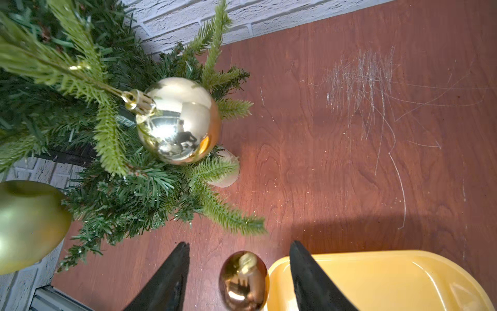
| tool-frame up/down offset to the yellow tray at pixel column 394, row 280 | 7.1 inches down |
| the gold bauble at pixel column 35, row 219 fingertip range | 5.5 inches |
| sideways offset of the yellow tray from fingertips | 8.8 inches right |
